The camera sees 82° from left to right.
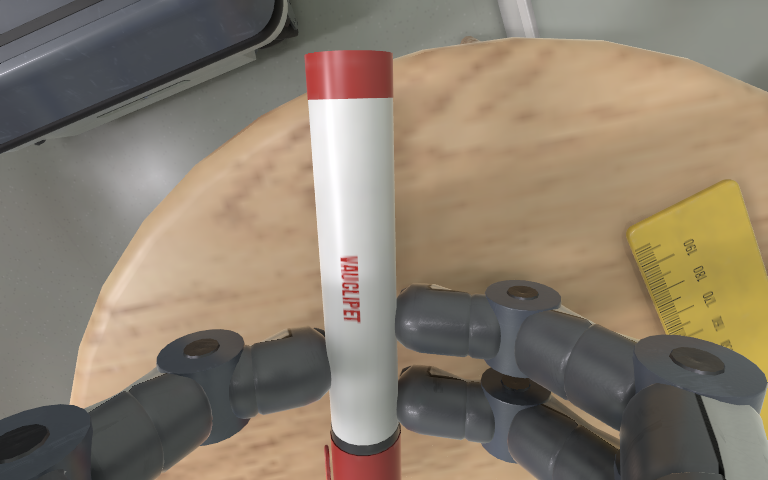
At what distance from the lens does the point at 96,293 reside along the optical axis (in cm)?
84.5

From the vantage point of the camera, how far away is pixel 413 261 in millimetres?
140

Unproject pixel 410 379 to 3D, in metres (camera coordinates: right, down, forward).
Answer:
(0.006, 0.034, 0.108)

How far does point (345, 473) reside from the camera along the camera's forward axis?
0.11 metres

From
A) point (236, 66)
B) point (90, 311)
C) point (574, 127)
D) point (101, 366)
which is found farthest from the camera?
point (90, 311)

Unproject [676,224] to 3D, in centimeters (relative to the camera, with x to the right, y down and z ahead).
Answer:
(8.8, -0.5, 13.3)

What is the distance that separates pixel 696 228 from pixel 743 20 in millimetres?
255

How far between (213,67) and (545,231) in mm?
589

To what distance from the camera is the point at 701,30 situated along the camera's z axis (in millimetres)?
329

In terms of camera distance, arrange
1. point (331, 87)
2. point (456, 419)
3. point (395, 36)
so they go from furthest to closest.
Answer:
point (395, 36) → point (456, 419) → point (331, 87)

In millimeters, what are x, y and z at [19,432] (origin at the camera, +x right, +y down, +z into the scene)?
(-60, 32, 73)

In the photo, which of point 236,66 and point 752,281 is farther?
point 236,66

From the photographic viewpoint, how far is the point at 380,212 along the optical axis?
0.292ft

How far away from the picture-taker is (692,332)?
0.474 feet

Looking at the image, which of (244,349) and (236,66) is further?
(236,66)

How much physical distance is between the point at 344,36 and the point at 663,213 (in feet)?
2.22

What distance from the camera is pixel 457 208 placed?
134mm

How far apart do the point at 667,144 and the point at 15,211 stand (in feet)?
3.27

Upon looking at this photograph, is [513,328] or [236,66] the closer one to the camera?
[513,328]

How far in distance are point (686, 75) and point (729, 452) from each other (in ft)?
0.35

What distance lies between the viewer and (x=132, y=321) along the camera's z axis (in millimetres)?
143

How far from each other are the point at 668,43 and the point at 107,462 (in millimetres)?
456

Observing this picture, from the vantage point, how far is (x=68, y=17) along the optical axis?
465mm
